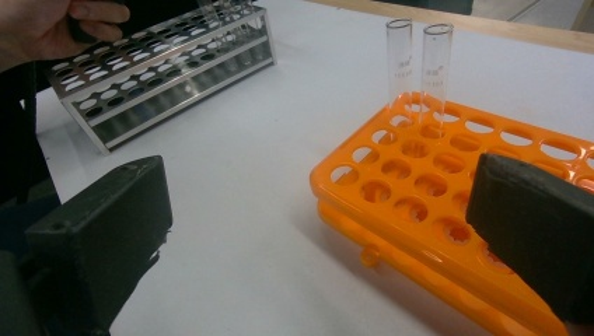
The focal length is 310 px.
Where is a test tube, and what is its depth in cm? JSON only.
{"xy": [437, 32], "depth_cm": 16.5}
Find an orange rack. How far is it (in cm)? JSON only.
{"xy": [392, 179], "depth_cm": 18.2}
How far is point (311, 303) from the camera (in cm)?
18.7
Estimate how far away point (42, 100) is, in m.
0.45
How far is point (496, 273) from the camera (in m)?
0.14
